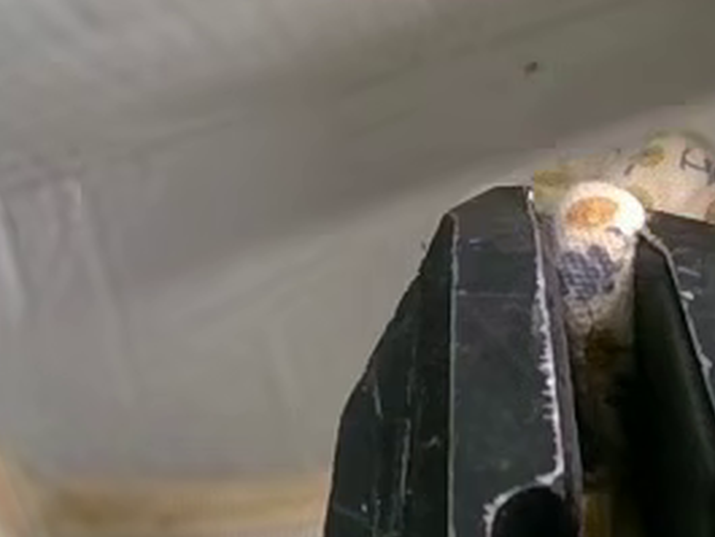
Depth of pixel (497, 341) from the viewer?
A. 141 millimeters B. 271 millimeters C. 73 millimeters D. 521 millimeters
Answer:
C. 73 millimeters
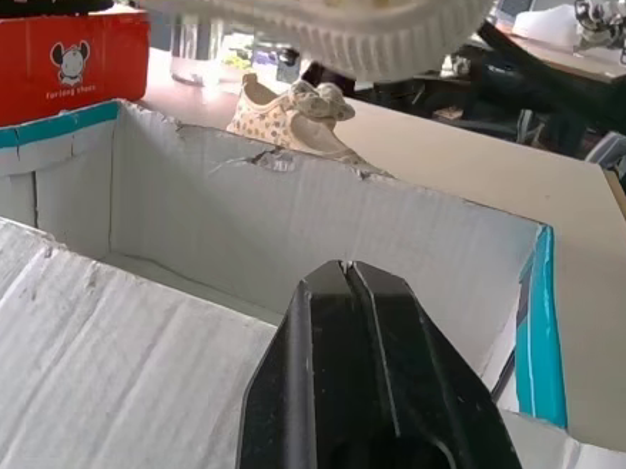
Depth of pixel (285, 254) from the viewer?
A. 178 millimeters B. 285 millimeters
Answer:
B. 285 millimeters
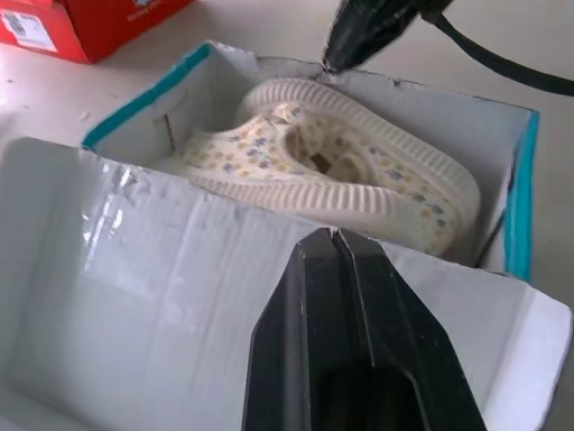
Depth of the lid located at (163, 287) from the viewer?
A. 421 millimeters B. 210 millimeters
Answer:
B. 210 millimeters
